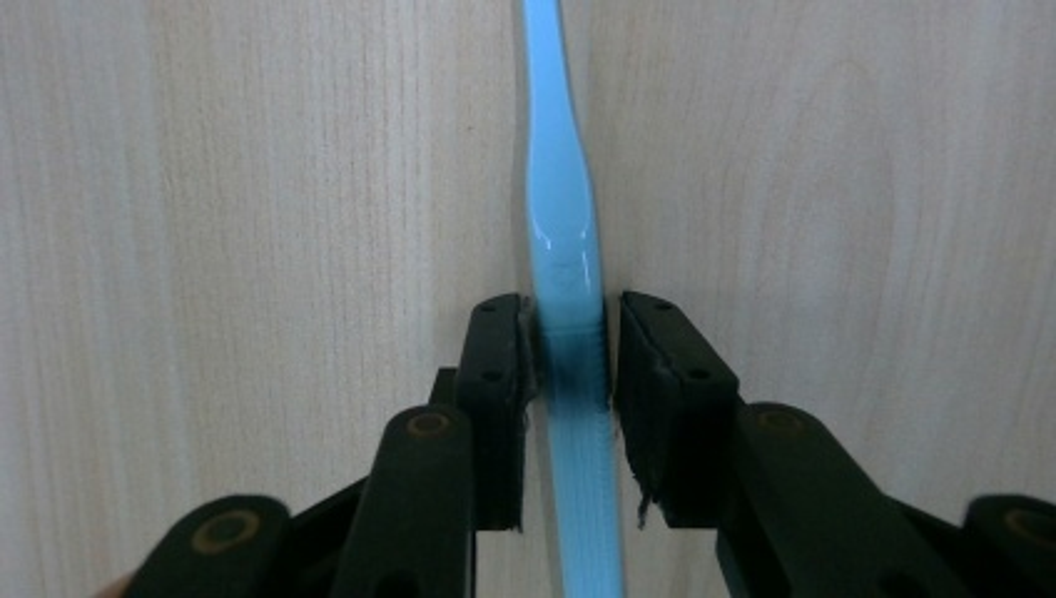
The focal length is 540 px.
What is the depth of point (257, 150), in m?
0.10
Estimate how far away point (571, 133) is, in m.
0.10
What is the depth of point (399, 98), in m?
0.10
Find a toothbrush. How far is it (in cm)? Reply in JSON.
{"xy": [566, 250], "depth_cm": 10.4}
